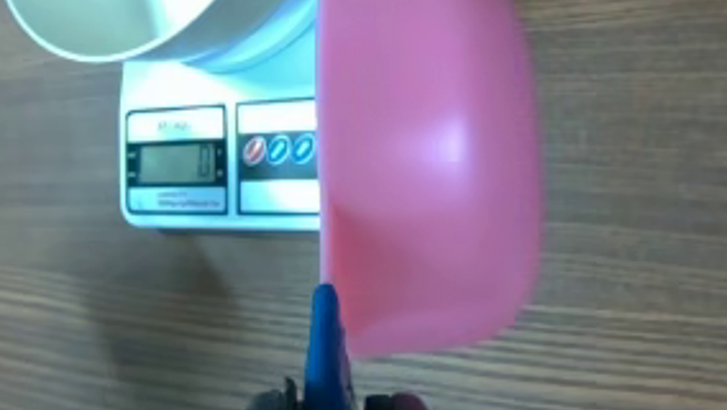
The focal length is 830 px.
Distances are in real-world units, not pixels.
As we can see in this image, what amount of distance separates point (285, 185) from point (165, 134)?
3.15 inches

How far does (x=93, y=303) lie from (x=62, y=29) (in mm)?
170

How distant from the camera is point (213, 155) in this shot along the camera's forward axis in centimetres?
41.7

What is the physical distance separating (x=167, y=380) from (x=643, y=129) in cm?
27.2

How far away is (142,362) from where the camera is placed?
1.497 ft

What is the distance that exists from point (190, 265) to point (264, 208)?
67 millimetres

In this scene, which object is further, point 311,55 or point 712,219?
point 311,55

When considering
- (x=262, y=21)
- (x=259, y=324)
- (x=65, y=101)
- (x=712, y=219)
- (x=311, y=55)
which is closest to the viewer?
(x=712, y=219)

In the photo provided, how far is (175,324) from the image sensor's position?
446 millimetres

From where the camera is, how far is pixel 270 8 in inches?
14.11

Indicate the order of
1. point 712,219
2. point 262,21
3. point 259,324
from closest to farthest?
point 712,219
point 262,21
point 259,324

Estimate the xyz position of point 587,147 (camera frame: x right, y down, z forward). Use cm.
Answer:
(9.4, -2.5, 35.0)

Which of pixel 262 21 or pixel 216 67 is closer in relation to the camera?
pixel 262 21

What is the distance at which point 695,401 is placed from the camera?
0.326 metres

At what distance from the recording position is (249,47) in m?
0.384

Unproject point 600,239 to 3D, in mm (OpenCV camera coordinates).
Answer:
(97, 13, 345)

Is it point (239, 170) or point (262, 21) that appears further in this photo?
point (239, 170)

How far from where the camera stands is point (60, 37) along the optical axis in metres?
0.370

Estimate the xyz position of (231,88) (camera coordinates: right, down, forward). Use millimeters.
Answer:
(-66, -59, 410)

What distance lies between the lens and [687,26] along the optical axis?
13.15 inches

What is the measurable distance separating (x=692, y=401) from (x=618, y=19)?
0.508 ft

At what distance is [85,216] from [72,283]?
1.54 inches

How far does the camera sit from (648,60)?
1.117ft
